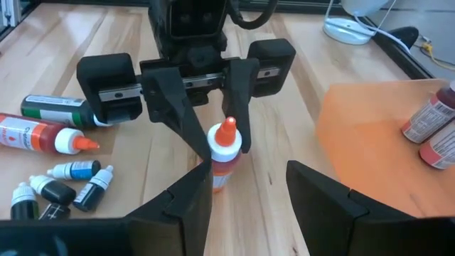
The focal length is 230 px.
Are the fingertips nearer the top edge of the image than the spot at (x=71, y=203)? Yes.
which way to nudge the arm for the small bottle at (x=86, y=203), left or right The answer is left.
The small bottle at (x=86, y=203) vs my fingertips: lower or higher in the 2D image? In the 2D image, the small bottle at (x=86, y=203) appears lower than the fingertips.
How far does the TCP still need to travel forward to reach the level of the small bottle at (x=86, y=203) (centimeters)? 7.9 centimeters in the pointing direction.
